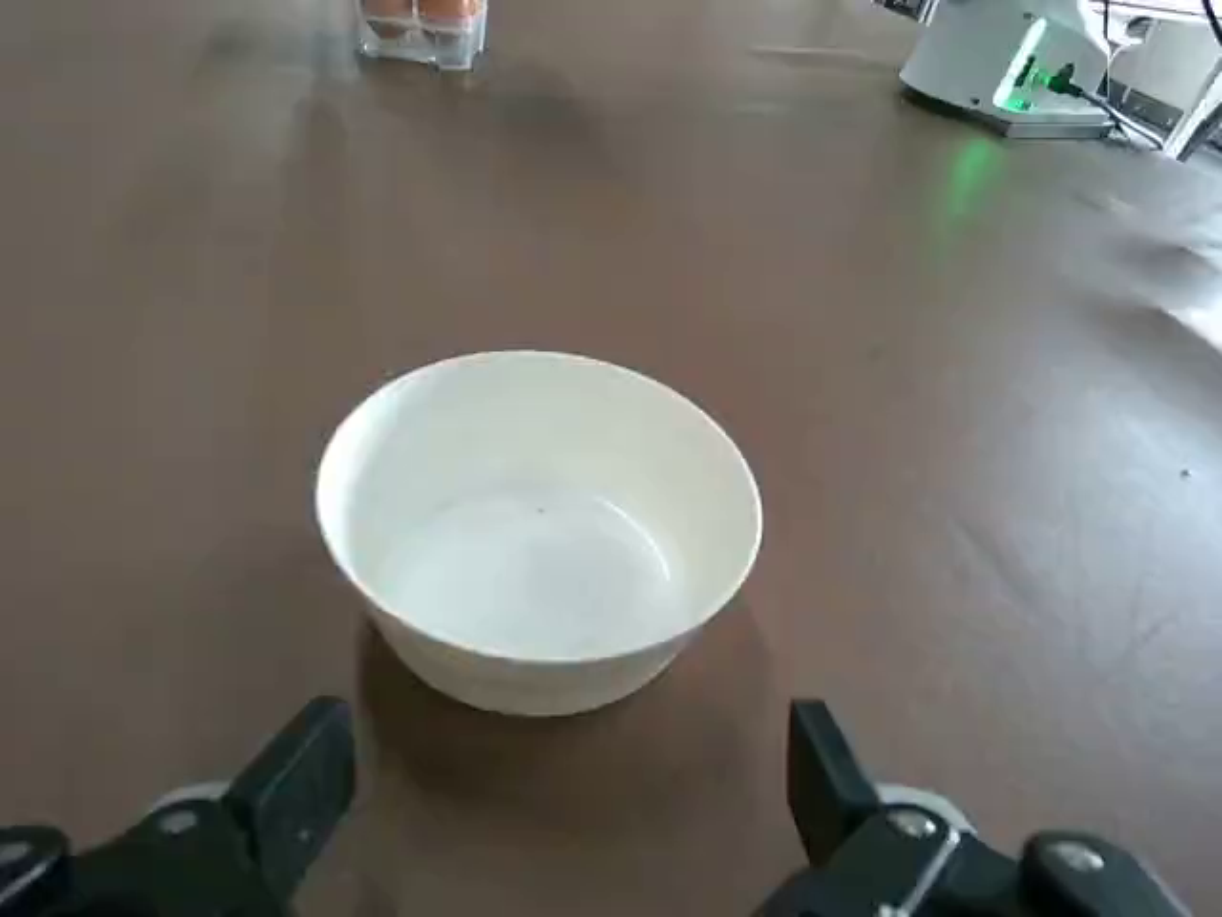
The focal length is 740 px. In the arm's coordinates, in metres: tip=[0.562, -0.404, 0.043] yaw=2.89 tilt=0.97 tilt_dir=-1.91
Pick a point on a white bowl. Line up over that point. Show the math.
White bowl: pixel (541, 520)
Spot straight below the gripper: (559, 803)
Error right in the image: about -0.013 m
Error up in the image: about 0.092 m
Image right, in the arm's axes = (cos(yaw), sin(yaw)) = (cos(2.89), sin(2.89)) = (-0.969, 0.249)
Image up, in the arm's axes = (-sin(yaw), cos(yaw)) = (-0.249, -0.969)
Move = error right * image right + error up * image up = -0.013 * (-0.969, 0.249) + 0.092 * (-0.249, -0.969) = (-0.010, -0.092) m
Target = tip + move = (0.562, -0.404) + (-0.010, -0.092) = (0.552, -0.496) m
Distance to move = sqrt((-0.010)^2 + (-0.092)^2) = 0.093 m
Already lined up (within 0.02 m)? 0.093 >= 0.02, so no
